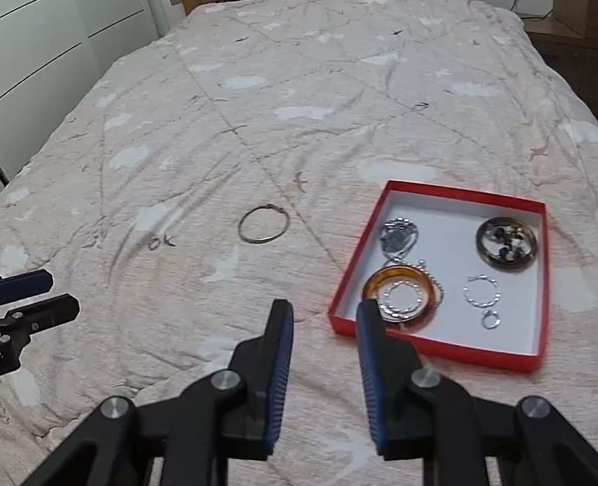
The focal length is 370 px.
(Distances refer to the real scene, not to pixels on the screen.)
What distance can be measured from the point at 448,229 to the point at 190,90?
30.80 inches

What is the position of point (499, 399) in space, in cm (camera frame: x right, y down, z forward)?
(17.2, 14.2, 26.8)

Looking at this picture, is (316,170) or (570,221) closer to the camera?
(570,221)

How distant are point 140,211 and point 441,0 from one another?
1207 mm

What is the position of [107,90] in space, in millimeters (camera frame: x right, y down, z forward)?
(-689, -521, 1094)

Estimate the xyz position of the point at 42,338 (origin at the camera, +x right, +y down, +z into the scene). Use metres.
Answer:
(-0.376, 0.146, 0.428)

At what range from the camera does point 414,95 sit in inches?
26.37

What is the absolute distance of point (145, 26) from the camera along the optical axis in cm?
178.5

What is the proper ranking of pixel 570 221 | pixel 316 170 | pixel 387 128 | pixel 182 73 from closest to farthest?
pixel 570 221
pixel 316 170
pixel 387 128
pixel 182 73

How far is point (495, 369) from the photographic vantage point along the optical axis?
0.287 metres

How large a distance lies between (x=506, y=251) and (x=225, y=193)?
0.398m

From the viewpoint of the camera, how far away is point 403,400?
76 mm

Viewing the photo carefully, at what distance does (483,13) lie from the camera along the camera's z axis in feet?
3.036

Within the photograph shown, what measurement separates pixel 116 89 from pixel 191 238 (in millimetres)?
896

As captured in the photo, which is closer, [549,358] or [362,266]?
[549,358]

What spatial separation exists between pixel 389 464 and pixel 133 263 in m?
0.411

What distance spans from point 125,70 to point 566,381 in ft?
4.992

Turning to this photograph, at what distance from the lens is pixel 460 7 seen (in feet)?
3.190

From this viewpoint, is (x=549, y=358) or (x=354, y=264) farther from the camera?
(x=354, y=264)

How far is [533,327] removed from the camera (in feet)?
1.001

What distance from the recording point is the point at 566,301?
304mm

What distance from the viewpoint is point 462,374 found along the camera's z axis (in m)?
0.296

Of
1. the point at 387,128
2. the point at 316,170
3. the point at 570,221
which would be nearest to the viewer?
the point at 570,221
